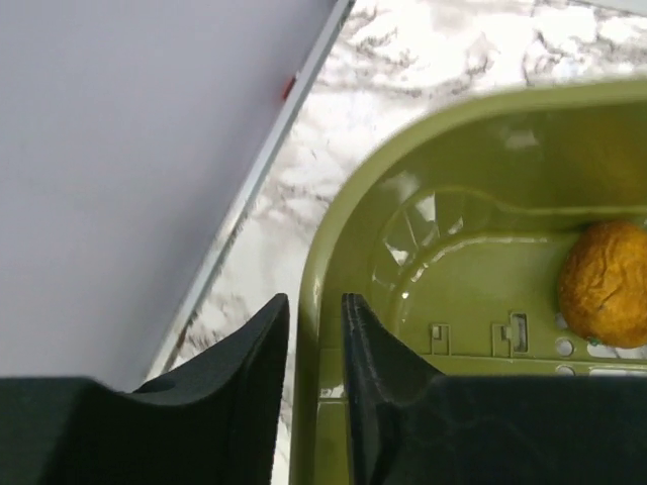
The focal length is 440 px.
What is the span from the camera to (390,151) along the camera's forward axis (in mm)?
154

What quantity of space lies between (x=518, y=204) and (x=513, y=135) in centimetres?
8.2

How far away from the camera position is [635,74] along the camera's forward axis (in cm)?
29.8

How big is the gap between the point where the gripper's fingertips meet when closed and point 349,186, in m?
0.042

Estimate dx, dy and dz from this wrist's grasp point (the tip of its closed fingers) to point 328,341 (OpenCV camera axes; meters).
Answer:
(0.004, 0.014, 0.002)

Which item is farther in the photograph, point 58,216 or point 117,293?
point 117,293

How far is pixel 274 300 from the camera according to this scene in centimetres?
13.5

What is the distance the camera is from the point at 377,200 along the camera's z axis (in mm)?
166

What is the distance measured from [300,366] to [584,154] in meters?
0.140

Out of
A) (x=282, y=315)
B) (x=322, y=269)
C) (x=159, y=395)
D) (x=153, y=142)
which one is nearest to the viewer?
(x=159, y=395)

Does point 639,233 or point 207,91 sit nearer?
point 639,233

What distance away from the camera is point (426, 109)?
33.3 cm

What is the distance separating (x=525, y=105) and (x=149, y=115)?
23.1 cm

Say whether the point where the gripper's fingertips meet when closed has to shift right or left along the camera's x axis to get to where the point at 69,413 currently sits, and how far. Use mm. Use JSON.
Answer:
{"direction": "left", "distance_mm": 16}

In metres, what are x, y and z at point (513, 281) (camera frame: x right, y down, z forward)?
(0.119, 0.024, 0.269)

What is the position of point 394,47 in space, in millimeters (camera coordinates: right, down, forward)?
(58, -157, 353)

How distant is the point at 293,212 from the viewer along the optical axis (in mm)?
347

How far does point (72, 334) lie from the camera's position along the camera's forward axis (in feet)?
0.995

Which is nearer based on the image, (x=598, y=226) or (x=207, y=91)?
(x=598, y=226)

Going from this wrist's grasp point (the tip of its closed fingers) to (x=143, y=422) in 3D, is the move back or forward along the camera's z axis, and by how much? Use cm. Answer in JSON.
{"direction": "back", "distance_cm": 10.7}

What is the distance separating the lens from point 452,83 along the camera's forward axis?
333 mm

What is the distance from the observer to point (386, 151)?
0.507ft

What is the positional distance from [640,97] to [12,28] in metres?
0.253

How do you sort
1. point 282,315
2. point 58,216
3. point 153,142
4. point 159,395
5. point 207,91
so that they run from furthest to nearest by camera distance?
1. point 207,91
2. point 153,142
3. point 58,216
4. point 282,315
5. point 159,395

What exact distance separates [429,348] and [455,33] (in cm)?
24.3

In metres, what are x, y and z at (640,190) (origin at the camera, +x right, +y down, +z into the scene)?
(0.153, -0.025, 0.205)

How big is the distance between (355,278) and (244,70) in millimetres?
238
